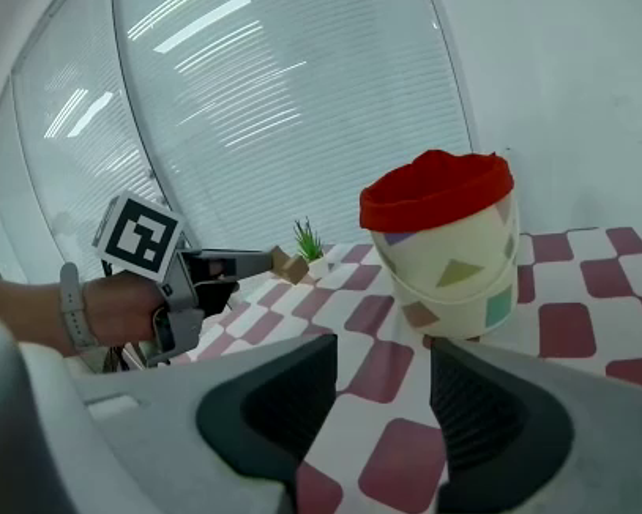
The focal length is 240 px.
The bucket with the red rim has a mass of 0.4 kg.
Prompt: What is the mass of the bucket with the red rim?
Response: The bucket with the red rim has a mass of 0.4 kg.

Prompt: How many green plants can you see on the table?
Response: Just one

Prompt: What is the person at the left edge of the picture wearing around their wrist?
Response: It is a watch with a grey band.

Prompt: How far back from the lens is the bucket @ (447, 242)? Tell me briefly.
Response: The bucket @ (447, 242) lies at roughly 20.1 cm from the camera.

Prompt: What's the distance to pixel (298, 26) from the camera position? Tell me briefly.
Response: Pixel (298, 26) has a depth from the camera of 53.8 cm.

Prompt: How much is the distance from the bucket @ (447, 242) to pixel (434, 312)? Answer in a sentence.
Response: The estimated distance from pixel (434, 312) to the bucket @ (447, 242) is 10.1 cm.

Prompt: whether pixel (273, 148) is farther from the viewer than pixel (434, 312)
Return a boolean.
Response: True

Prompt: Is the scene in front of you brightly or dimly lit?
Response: The scene is brightly lit, with lights reflecting in the glass behind the table.

